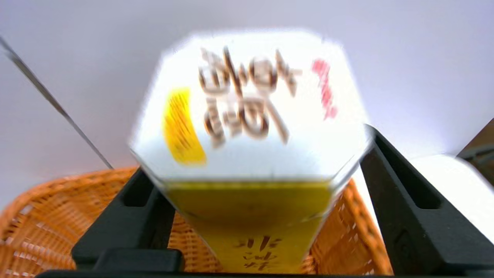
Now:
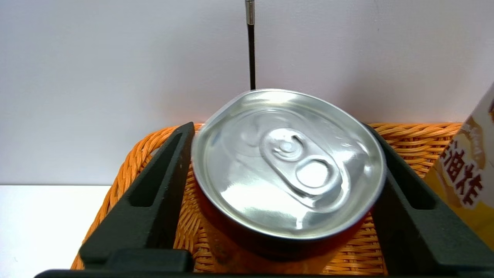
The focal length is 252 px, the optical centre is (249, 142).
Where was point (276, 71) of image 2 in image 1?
[108, 133]
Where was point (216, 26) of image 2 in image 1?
[39, 113]
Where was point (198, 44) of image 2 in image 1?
[32, 126]
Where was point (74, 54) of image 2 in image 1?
out of view
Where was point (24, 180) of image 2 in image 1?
out of view
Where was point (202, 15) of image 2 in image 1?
[23, 108]
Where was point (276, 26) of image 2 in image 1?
[87, 107]
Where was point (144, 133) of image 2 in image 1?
[24, 189]
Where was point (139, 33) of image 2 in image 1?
out of view
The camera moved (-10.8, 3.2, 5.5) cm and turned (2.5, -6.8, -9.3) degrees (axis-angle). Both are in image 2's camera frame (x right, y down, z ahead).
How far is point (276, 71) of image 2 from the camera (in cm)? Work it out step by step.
In image 1: (108, 133)
Lens distortion: small
Without the rotation = (108, 133) rotated by (-2.5, 6.8, 9.3) degrees = (147, 125)
Disparity in x = 147 - 276 = -129 px
Pixels from centre = 147 - 249 = -102 px
Depth = (focal length · move right - pixels from centre · move ahead) / disparity = (252 · (-10.8) - (-102) · 5.5) / (-129) = (-2721.6 - (-561)) / (-129) = -2160.6 / (-129) = 16.7 cm
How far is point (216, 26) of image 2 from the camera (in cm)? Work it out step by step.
In image 1: (39, 113)
Lens distortion: small
Without the rotation = (39, 113) rotated by (-2.5, 6.8, 9.3) degrees = (92, 98)
Disparity in x = 92 - 216 = -124 px
Pixels from centre = 92 - 249 = -157 px
Depth = (focal length · move right - pixels from centre · move ahead) / disparity = (252 · (-10.8) - (-157) · 5.5) / (-124) = (-2721.6 - (-863.5)) / (-124) = -1858.1 / (-124) = 15.0 cm
